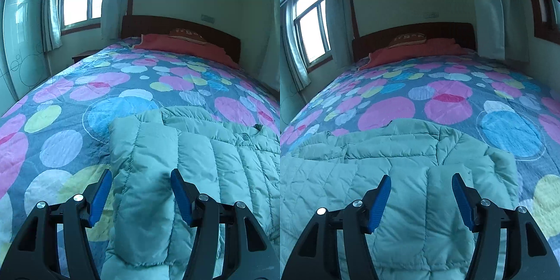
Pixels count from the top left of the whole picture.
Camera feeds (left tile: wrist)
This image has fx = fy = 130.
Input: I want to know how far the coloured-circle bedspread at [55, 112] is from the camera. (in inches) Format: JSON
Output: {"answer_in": 10.1}
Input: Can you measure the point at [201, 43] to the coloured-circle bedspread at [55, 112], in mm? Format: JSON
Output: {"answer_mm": 1258}
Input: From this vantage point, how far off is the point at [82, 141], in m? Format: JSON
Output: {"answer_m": 0.201}
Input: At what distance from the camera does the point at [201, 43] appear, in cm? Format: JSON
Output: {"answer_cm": 86.4}
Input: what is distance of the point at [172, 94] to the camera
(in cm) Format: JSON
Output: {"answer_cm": 33.5}
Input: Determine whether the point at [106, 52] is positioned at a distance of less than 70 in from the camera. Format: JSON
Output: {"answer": true}
